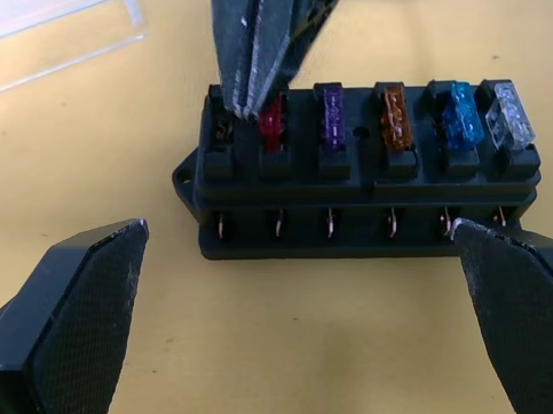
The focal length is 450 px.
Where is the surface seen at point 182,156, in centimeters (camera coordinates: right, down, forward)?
(-3.2, -1.7, 15.3)

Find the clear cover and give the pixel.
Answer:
(17, 23)

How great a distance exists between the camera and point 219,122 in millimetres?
124

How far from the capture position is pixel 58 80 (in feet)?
0.558

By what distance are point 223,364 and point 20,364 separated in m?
0.071

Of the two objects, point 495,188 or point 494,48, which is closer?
point 495,188

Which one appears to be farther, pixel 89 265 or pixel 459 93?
pixel 459 93

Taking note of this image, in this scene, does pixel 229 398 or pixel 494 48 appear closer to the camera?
pixel 229 398

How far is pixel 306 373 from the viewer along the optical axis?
119 millimetres

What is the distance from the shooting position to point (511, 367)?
3.19 inches

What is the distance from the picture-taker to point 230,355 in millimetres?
121

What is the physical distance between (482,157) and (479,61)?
6.8 cm

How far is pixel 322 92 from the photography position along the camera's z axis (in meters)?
0.126

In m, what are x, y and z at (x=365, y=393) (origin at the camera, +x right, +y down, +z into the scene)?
(0.023, 0.048, 0.116)

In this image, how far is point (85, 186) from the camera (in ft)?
0.481

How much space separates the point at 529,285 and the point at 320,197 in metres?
0.059

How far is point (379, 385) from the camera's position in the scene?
0.381 ft

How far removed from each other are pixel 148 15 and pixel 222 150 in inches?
4.04

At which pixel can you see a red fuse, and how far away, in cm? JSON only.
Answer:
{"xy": [271, 120], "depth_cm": 11.8}
